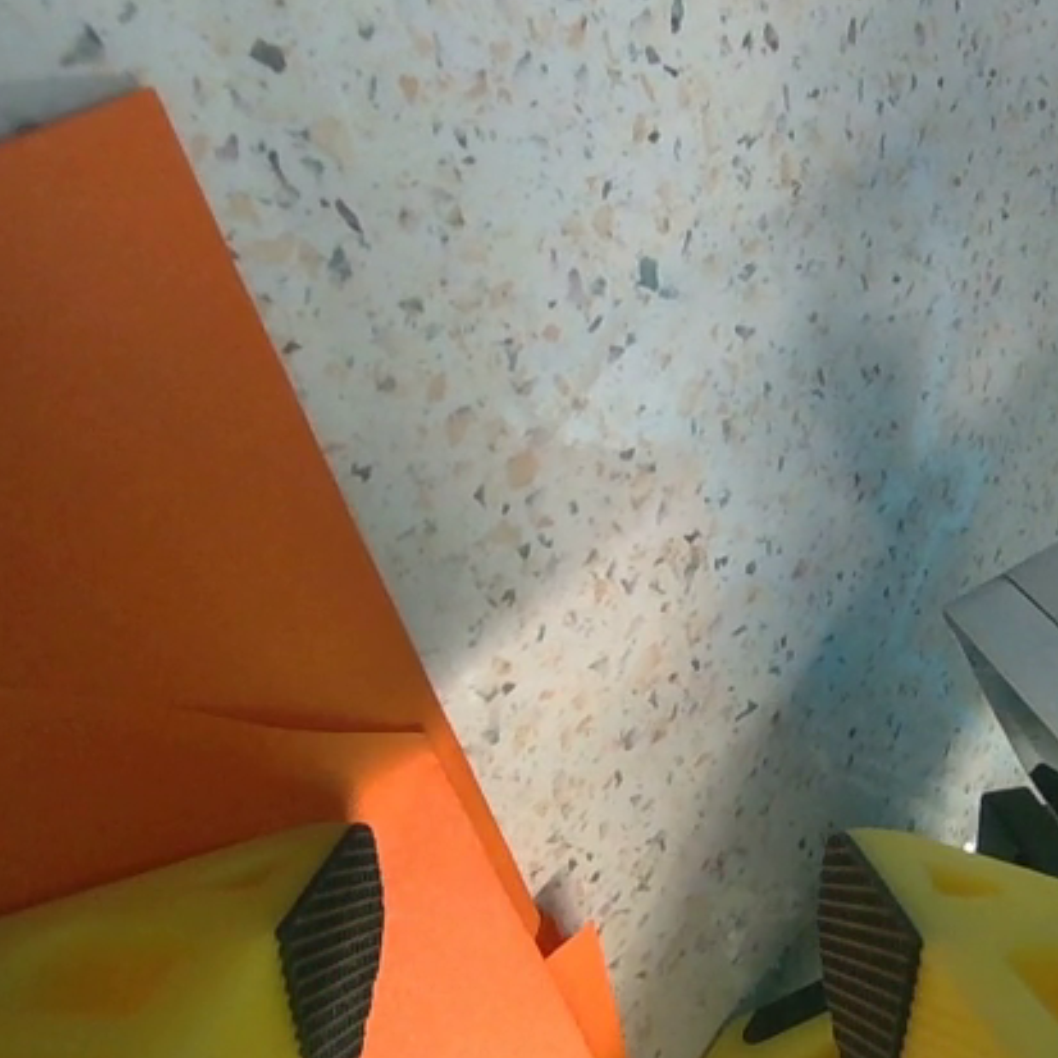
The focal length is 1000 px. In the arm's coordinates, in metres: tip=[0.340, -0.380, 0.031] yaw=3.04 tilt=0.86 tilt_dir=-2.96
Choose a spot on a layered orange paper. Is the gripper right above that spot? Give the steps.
Layered orange paper: at (85, 641)
Going straight down, the gripper lands at: (462, 796)
Gap right in the image ≈ -0.035 m
Gap up in the image ≈ 0.029 m
Image right, in the arm's axes = (cos(yaw), sin(yaw)) = (cos(3.04), sin(3.04)) = (-0.995, 0.101)
Image up, in the arm's axes = (-sin(yaw), cos(yaw)) = (-0.101, -0.995)
Move = gap right × image right + gap up × image up = -0.035 × (-0.995, 0.101) + 0.029 × (-0.101, -0.995) = (0.032, -0.032) m
Goal = tip + move = (0.340, -0.380) + (0.032, -0.032) = (0.372, -0.412) m
Distance to move = √(0.032² + (-0.032)²) = 0.045 m
Lined up (within 0.02 m)? 0.045 ≥ 0.02, so no
